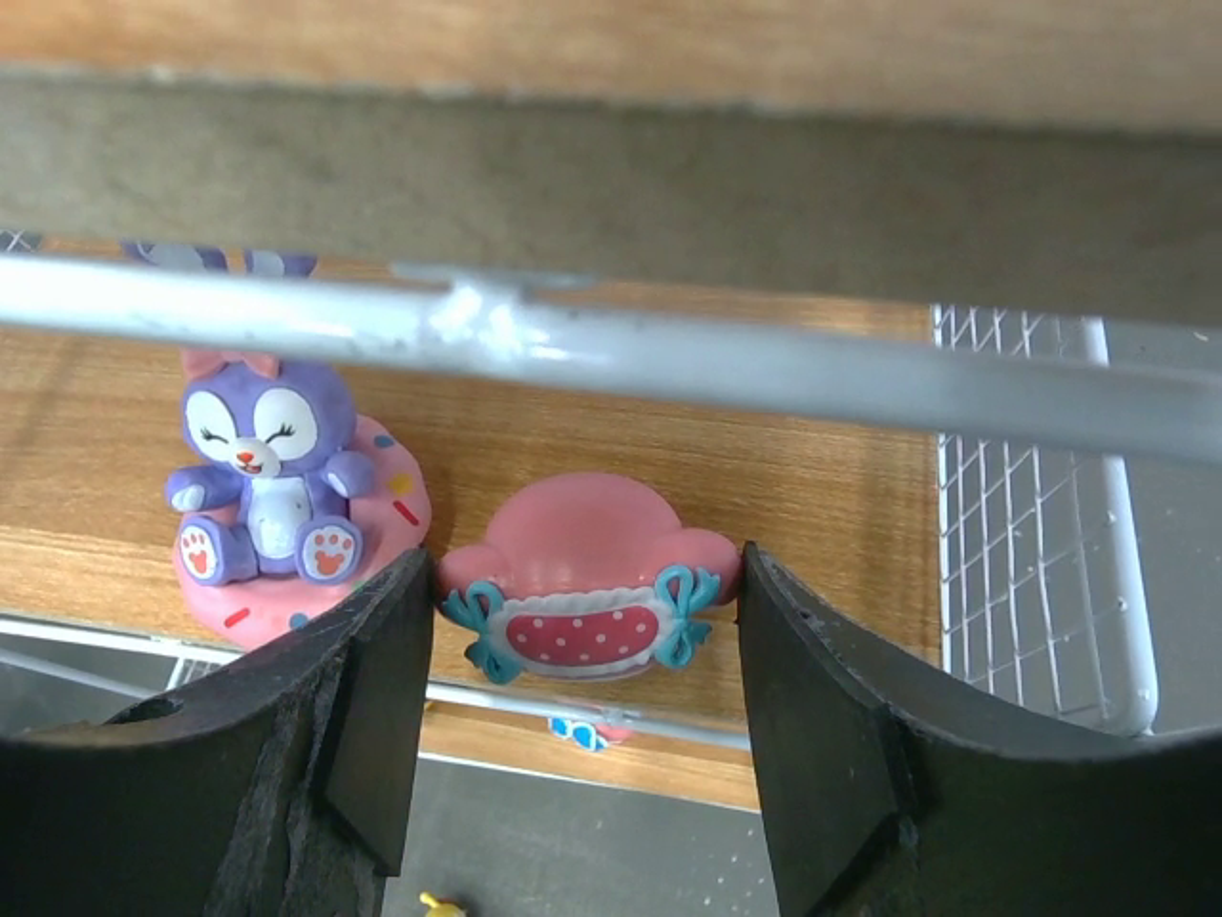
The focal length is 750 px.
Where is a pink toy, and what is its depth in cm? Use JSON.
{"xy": [587, 581], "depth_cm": 13.1}
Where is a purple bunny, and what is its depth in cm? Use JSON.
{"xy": [273, 425], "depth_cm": 16.0}
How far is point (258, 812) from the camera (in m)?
0.067
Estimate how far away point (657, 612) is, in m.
0.131
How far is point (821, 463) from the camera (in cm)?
19.3
